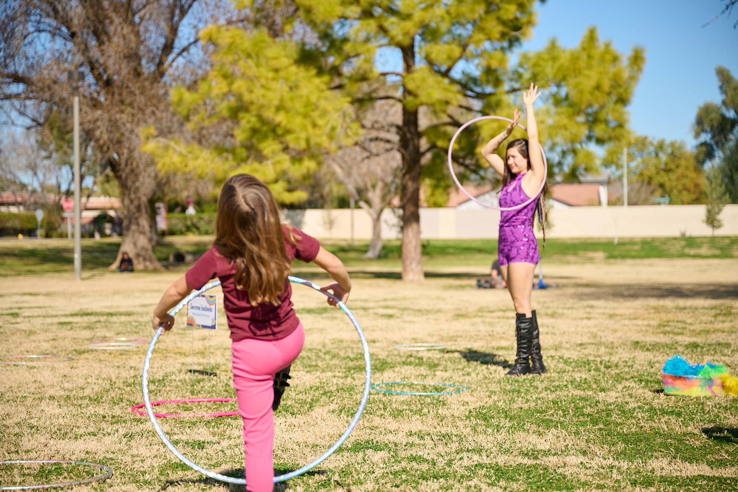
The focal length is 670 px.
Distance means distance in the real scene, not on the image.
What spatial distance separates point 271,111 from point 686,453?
49.8 ft

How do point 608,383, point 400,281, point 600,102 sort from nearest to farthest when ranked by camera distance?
point 608,383 → point 600,102 → point 400,281

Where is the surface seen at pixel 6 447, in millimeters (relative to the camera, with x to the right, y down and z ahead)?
(-2383, 1323, 4430)

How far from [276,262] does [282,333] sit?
0.36 metres

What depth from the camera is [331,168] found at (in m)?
33.5

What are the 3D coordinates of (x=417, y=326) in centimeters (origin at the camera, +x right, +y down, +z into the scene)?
(77, 125, 1057)

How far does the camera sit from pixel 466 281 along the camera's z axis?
68.7 ft

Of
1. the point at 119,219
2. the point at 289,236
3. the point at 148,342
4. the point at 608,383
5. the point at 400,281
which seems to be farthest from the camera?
the point at 119,219

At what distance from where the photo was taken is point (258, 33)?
1870 centimetres

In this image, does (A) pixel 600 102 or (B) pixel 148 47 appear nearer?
(A) pixel 600 102

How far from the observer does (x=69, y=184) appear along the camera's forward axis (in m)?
41.6

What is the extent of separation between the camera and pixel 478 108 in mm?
20688

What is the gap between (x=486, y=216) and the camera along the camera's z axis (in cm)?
5238

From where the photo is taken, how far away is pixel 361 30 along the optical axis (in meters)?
18.2

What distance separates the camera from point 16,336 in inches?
370

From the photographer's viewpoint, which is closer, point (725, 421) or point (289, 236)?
point (289, 236)

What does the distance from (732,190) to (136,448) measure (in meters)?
51.6

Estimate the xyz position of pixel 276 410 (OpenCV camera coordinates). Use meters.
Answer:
(-0.72, 1.29, 5.29)

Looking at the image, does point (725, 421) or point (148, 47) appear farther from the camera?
point (148, 47)

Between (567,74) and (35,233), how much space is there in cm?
5065

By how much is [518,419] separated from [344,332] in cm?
508

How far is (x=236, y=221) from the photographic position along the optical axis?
307 centimetres

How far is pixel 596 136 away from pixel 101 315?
13127 millimetres
